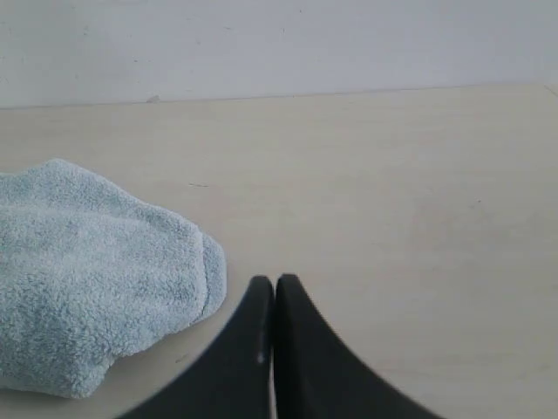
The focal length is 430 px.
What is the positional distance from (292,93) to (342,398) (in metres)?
0.625

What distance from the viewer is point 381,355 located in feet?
0.950

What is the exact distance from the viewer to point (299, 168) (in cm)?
48.6

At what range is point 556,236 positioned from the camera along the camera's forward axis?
0.373 m

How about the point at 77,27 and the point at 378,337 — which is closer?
the point at 378,337

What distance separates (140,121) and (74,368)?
427 millimetres

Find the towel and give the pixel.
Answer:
(88,271)

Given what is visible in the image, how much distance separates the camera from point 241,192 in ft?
1.487

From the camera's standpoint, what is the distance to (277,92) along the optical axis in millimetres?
662

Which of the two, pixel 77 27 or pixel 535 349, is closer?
pixel 535 349

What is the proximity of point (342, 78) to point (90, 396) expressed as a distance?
52.3 cm

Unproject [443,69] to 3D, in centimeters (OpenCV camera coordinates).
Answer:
(24.3, -17.9, 63.5)

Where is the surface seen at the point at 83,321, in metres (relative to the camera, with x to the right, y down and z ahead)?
(-0.110, 0.073, 0.245)

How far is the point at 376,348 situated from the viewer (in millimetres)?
294

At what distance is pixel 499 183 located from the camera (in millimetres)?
440

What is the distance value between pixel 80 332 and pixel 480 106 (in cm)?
55.4

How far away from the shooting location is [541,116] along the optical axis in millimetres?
555

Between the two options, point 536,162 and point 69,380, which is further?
point 536,162
